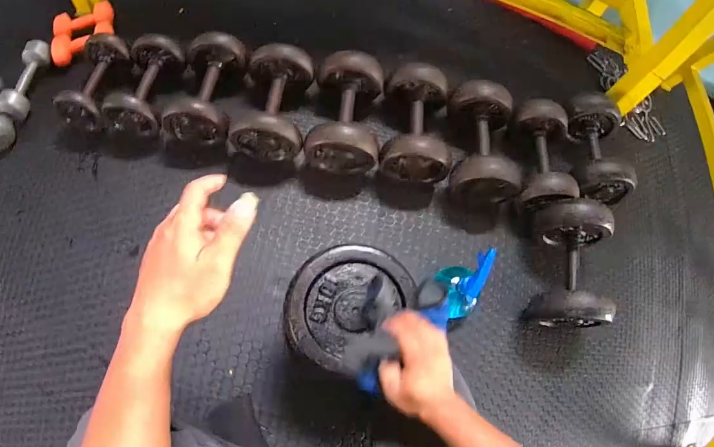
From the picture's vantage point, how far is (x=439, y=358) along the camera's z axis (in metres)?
0.450

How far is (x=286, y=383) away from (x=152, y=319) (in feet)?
1.583

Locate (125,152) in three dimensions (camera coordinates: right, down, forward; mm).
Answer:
(-517, -152, 774)

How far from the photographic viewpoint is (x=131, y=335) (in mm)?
251

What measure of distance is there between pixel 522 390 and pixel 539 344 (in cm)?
10.8

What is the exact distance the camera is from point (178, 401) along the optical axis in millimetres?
621

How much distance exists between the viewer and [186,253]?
0.896 ft

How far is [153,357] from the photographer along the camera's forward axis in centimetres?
24.9

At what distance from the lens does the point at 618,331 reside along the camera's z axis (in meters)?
0.827

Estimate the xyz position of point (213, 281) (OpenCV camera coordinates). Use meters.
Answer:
(-0.105, 0.044, 0.278)

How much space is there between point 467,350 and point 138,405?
0.656 meters

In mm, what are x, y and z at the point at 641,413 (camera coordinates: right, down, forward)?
(763, 522, 773)

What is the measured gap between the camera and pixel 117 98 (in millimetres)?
673

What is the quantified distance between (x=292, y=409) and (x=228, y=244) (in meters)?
0.505

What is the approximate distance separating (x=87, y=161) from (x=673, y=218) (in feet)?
5.401

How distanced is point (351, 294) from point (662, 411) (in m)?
1.023

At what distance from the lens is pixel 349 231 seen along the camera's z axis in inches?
31.00

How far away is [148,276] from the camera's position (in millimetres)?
274
